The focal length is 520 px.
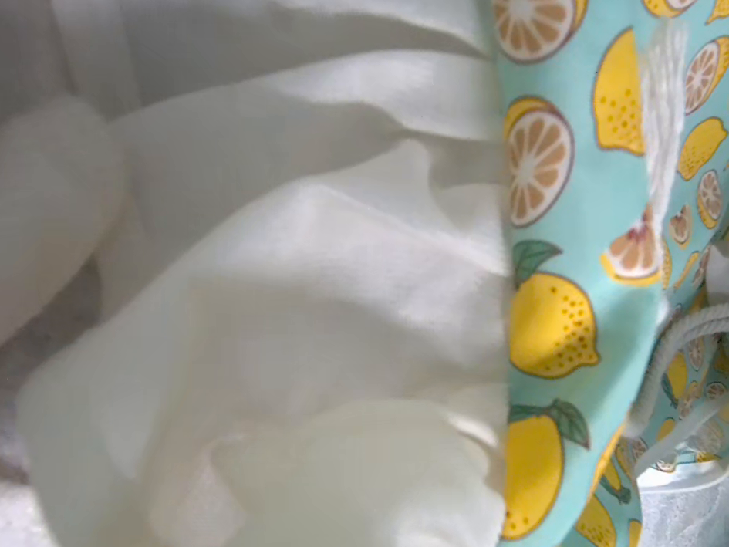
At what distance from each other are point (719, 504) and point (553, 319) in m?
0.317

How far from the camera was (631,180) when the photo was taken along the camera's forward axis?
9.5 cm

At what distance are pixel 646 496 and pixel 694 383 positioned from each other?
0.064 m

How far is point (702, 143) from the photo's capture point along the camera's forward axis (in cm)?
17.0

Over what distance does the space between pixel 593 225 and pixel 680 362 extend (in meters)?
0.174

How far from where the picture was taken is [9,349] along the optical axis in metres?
0.108

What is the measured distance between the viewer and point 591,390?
0.093 meters

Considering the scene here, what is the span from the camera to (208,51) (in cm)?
11.0

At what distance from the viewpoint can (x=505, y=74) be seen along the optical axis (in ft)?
0.329

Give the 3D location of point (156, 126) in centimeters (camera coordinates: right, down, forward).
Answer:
(-3.5, -2.3, 10.3)

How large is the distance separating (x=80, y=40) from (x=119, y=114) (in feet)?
0.038

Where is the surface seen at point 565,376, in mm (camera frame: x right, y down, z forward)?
(39, 19, 94)

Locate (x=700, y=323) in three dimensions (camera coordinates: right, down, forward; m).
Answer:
(0.155, 0.021, 0.215)

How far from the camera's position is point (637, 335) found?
0.309ft

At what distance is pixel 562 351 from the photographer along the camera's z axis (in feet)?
0.309

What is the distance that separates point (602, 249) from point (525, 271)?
15 millimetres

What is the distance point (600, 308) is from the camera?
94 millimetres
